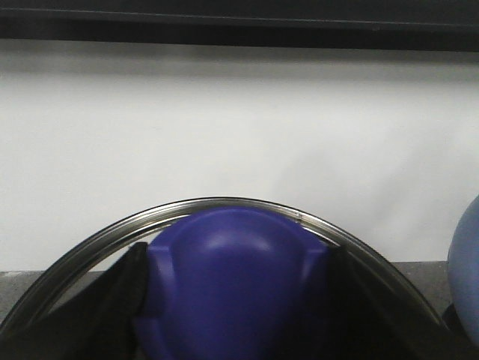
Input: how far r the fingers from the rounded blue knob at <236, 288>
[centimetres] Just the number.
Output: 0.5
